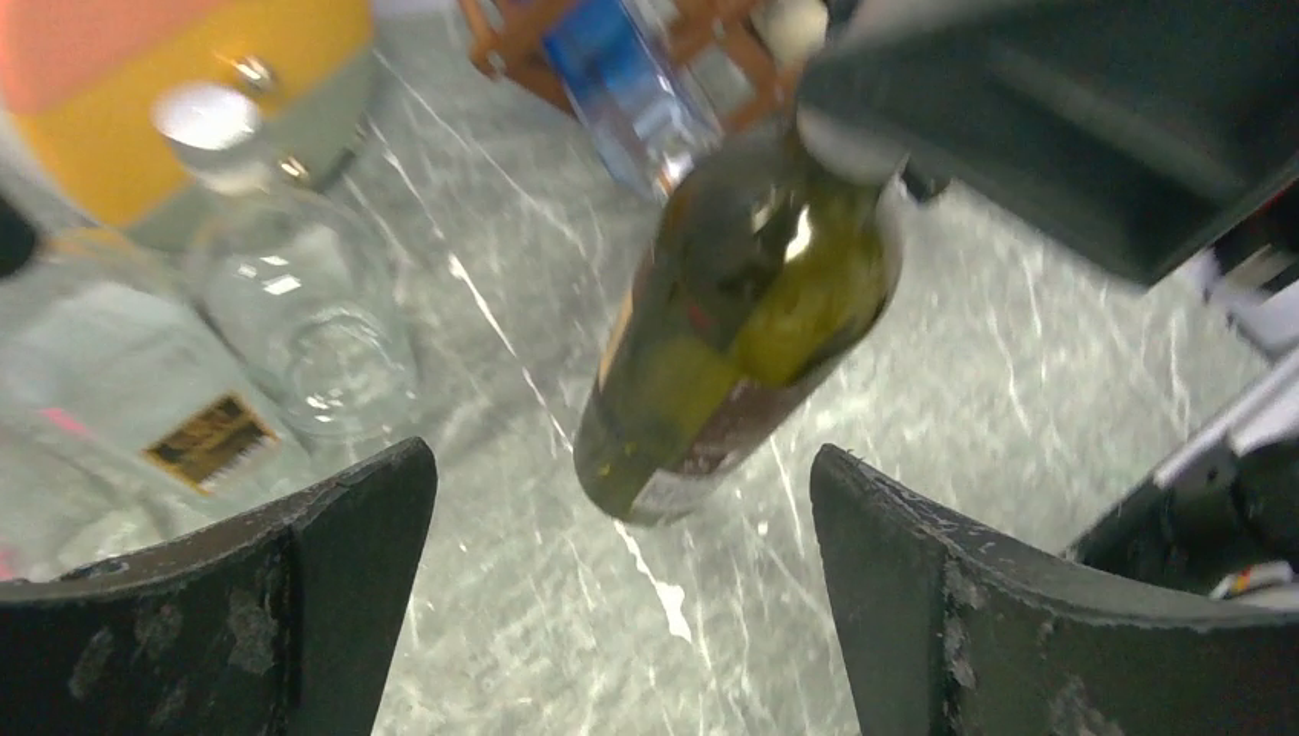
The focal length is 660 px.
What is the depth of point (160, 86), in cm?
34.6
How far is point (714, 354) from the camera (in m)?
0.196
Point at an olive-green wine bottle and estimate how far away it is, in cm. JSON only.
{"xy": [765, 282], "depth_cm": 17.5}
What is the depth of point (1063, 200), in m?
0.128
